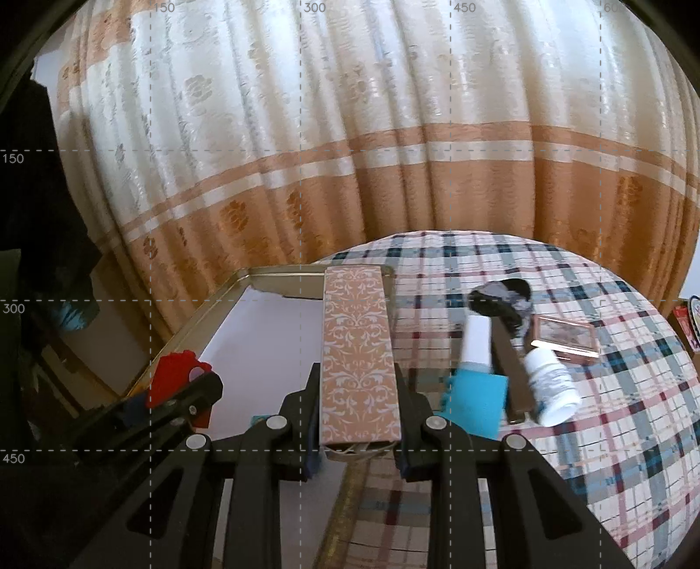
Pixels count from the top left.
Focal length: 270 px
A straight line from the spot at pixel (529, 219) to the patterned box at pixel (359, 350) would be 0.43m long.
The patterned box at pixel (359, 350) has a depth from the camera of 0.09m.
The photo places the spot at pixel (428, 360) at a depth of 0.23m.
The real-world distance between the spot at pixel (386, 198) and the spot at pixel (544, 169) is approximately 0.31m.
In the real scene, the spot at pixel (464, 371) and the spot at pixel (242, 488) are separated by 0.16m, point to point.
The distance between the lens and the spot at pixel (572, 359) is 0.17m.
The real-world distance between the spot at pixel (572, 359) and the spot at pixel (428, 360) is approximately 0.14m.
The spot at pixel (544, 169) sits 0.35m from the camera.
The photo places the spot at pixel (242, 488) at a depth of 0.05m.
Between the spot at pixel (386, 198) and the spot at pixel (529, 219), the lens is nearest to the spot at pixel (529, 219).
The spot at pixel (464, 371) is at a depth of 0.17m.
